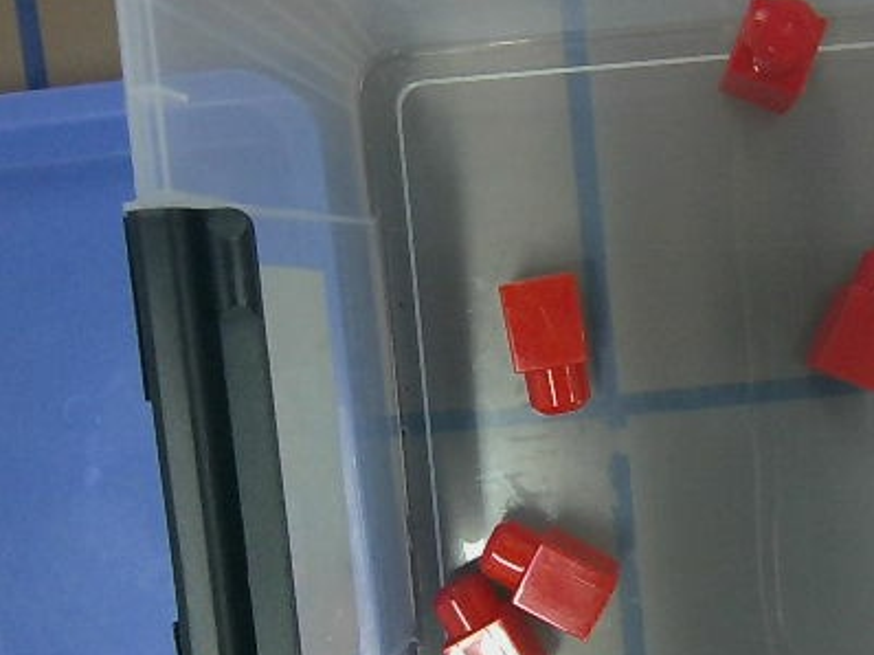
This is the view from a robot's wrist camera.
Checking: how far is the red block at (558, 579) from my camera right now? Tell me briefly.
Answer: Depth: 425 mm.
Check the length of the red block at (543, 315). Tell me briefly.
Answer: Roughly 55 mm at its longest.
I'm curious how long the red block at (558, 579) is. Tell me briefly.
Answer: 57 mm, roughly.
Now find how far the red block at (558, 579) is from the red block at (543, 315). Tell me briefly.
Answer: About 109 mm apart.
